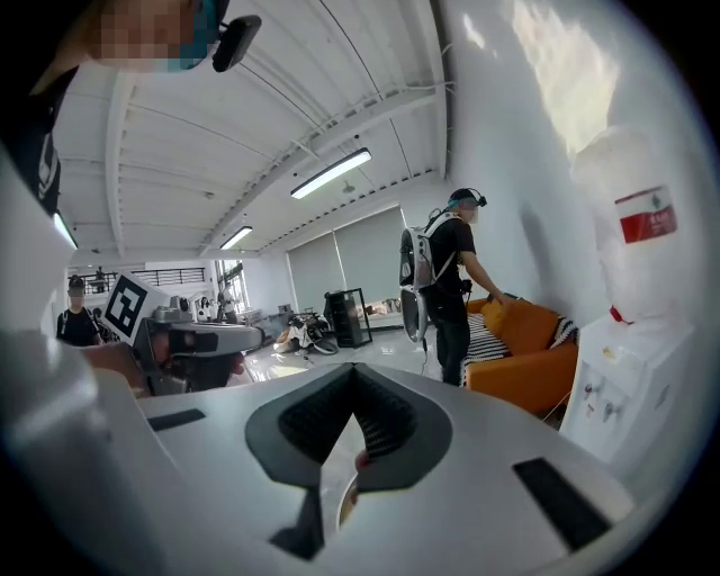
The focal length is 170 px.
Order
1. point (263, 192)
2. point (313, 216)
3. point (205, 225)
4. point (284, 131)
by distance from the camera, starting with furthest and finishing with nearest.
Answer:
point (313, 216) > point (205, 225) > point (263, 192) > point (284, 131)

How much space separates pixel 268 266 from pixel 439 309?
507.8cm

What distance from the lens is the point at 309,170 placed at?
7.085ft

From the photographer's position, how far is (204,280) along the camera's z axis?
4.633 m

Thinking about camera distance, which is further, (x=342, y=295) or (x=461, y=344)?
(x=342, y=295)

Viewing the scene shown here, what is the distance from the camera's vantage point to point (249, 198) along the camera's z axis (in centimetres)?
217.2

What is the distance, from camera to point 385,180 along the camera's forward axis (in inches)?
116.43

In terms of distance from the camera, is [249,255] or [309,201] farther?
[249,255]

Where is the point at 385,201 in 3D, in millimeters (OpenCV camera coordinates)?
(585, -1710, 3411)

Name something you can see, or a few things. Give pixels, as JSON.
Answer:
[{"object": "orange sofa", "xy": [522, 360]}, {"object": "backpack", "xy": [414, 261]}]

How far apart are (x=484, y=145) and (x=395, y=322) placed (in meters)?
3.245

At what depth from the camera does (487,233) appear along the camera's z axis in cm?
179.2

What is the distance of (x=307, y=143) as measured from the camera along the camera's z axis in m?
1.654

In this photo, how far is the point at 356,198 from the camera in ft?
11.357

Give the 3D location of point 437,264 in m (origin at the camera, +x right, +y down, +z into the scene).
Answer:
(0.544, -0.115, 1.101)

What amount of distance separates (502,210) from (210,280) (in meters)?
7.457

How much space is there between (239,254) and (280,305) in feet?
6.317

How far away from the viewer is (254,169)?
5.899 feet
